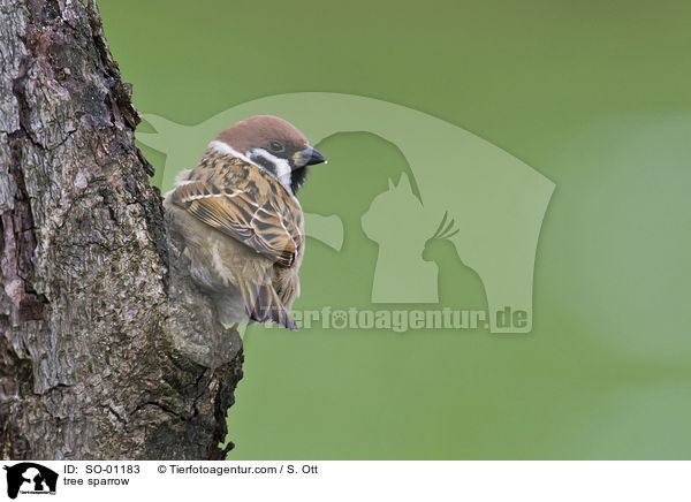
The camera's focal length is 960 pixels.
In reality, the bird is 2 in wide.
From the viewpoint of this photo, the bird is 14 in away.
